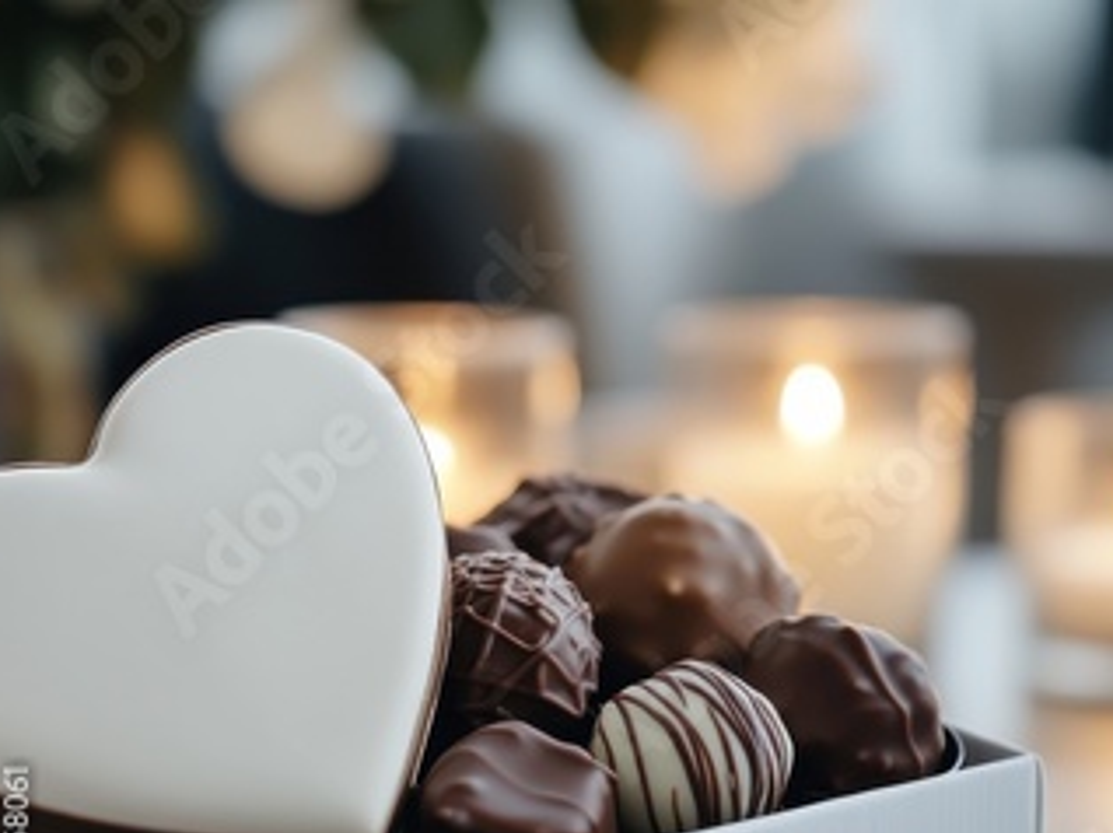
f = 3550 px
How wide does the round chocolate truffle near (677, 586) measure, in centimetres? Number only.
3.1

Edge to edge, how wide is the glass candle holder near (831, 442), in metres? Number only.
0.077

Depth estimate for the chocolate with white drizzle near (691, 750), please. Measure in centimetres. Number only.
51.6

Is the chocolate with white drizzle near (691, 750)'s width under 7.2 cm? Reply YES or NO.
YES

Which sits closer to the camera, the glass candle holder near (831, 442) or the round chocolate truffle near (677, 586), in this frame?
round chocolate truffle

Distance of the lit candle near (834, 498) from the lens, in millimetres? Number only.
773

